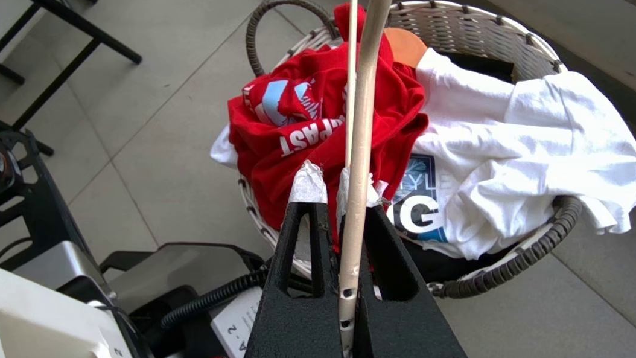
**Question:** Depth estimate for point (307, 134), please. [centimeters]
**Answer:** 36 centimeters

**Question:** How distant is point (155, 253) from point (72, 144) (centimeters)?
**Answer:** 72 centimeters

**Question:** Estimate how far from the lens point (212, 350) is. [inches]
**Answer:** 21 inches

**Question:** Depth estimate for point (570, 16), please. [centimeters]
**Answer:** 58 centimeters

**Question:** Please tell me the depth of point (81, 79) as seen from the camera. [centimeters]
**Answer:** 119 centimeters

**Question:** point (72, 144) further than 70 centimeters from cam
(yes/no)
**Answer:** yes

